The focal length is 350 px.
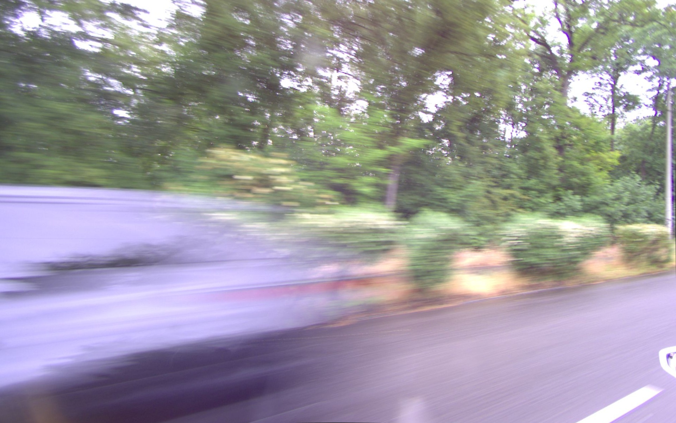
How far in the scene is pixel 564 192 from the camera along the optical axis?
2260cm

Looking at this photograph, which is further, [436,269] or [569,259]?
[569,259]

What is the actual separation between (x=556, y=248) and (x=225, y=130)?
1222 cm

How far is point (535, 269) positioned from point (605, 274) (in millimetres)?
2689

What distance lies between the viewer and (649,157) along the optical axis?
28.9 meters

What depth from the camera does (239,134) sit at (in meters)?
14.1

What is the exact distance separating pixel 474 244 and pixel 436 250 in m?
10.8

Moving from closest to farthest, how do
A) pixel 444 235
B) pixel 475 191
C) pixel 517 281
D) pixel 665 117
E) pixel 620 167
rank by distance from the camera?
pixel 444 235, pixel 517 281, pixel 475 191, pixel 665 117, pixel 620 167

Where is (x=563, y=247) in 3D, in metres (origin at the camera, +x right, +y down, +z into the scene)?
(5.35, 0.78, 8.32)

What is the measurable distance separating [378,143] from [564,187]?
15.7m

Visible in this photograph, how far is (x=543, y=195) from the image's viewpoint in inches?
841

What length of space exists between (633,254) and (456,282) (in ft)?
28.4

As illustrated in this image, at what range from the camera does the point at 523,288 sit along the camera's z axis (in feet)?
25.0

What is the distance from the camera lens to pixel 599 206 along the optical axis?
2101 cm

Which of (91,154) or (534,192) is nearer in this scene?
(91,154)

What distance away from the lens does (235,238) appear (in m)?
2.01

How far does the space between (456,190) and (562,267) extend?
7.50 metres

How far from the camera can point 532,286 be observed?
7.78 meters

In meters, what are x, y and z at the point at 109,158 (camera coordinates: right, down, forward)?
(-8.61, -1.99, 12.93)

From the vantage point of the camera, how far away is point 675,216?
26195 mm

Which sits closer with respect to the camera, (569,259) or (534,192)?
(569,259)

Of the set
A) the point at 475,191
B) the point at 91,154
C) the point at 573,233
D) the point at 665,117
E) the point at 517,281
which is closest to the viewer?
the point at 517,281

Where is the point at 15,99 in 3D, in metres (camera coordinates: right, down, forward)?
(-9.41, -3.18, 10.03)
